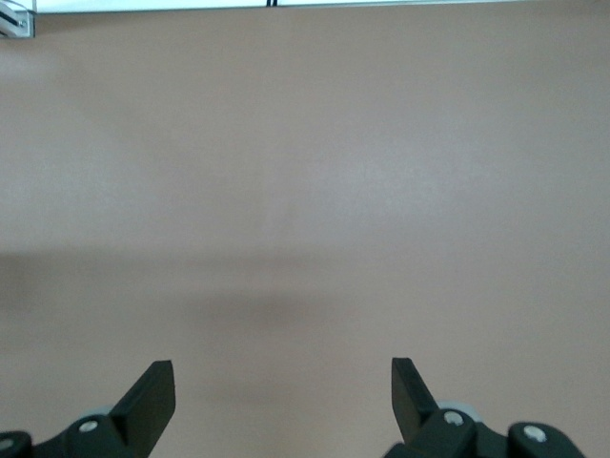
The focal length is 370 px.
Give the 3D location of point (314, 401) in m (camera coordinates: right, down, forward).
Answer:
(0.011, 0.297, 0.639)

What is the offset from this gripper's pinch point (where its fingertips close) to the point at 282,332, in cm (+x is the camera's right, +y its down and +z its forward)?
(-3.2, 11.7, 47.4)

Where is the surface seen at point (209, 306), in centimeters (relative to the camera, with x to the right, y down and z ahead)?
(-17.2, 13.3, 64.5)

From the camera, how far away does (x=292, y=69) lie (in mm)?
612

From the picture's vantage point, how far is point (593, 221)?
0.59 m

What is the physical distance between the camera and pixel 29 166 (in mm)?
659

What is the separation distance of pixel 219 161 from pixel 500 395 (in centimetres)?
61.7

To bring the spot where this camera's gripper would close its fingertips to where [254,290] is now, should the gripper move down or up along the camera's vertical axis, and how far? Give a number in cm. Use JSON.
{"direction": "down", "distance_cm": 4.4}

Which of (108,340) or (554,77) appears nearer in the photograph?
(554,77)

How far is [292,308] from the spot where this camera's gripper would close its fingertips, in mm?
477

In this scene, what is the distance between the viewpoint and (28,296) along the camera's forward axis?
0.67 m

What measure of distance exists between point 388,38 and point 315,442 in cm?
69.5

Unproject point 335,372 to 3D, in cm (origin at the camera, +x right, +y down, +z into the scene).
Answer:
(4.9, 24.4, 63.4)

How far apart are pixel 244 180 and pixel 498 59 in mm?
455

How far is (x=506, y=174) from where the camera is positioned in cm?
59.3

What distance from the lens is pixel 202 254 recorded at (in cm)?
64.2

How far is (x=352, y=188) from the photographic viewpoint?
0.61m

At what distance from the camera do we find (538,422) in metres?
0.61

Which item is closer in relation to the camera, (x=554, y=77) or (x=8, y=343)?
(x=554, y=77)

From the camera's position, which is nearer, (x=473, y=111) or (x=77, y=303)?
(x=473, y=111)

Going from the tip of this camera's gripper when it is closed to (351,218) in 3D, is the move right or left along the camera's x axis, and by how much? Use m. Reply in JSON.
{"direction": "right", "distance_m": 0.084}

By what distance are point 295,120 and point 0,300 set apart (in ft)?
2.08

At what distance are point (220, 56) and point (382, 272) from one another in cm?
45.5

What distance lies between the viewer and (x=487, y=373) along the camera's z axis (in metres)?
0.61

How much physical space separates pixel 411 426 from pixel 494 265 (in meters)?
0.55
